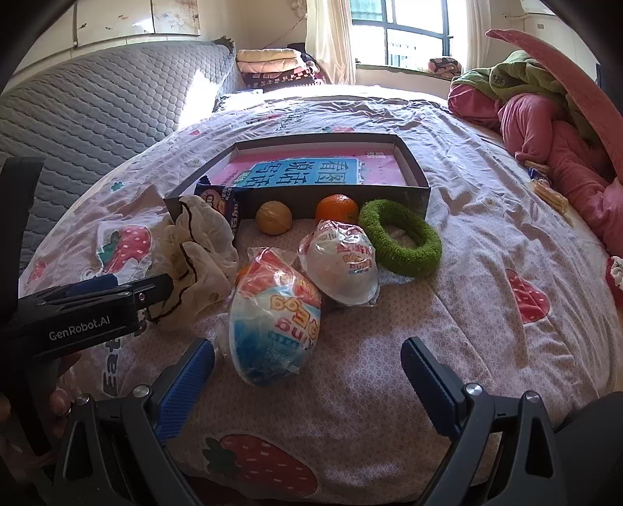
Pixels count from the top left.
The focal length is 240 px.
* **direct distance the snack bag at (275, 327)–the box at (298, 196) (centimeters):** 15.1
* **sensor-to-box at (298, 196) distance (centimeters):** 21.9
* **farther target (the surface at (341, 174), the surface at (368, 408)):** surface at (341, 174)
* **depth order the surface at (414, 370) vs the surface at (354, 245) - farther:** surface at (354, 245)
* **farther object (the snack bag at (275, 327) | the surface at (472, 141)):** surface at (472, 141)
